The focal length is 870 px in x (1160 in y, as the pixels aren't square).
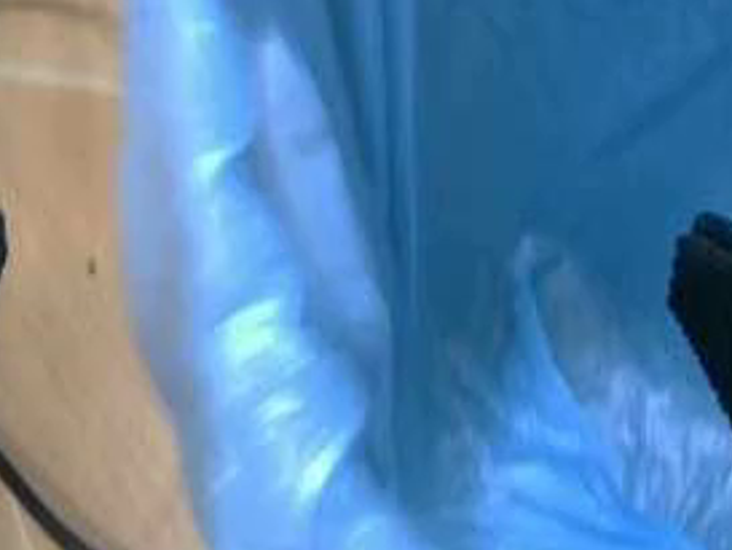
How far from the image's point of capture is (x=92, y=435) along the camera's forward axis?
35.4 centimetres

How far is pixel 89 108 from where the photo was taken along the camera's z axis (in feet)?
1.368

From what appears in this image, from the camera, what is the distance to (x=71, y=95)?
1.380 feet

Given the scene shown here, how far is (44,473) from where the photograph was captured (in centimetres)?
35.0

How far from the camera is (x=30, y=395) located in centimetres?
36.3

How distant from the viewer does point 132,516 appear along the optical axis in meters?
0.341

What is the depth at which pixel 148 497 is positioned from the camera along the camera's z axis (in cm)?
34.3
